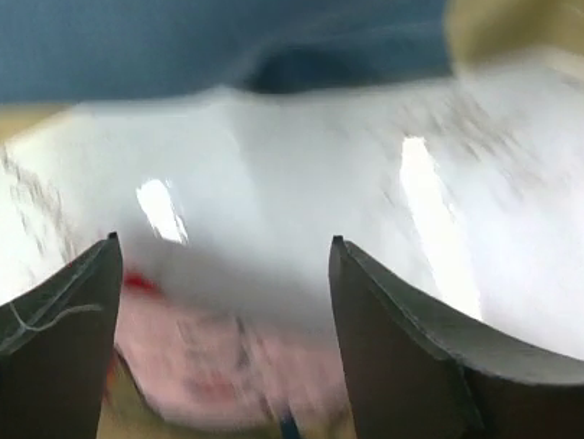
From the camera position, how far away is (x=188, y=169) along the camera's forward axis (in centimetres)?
21.8

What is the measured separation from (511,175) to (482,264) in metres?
0.034

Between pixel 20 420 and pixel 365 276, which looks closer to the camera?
pixel 20 420

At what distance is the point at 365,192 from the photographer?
21.4 centimetres

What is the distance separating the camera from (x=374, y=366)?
0.361 feet

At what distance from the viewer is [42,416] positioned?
0.282 feet

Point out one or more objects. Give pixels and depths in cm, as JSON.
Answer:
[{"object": "checked pillow", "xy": [234, 370], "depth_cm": 20.7}]

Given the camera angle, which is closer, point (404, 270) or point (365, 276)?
point (365, 276)

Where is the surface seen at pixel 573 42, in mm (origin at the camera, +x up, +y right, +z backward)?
(58, 92, -191)

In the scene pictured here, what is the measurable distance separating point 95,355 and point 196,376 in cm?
8.9

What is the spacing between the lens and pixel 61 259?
0.759 ft

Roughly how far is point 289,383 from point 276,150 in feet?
0.284

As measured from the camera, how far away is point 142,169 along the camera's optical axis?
0.719 feet

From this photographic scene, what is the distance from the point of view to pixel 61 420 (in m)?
0.095

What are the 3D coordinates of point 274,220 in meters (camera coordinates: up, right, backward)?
(0.000, -0.007, -0.220)

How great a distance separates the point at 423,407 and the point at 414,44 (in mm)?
139

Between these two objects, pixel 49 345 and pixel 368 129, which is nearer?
pixel 49 345

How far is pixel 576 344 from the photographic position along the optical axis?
0.729 feet
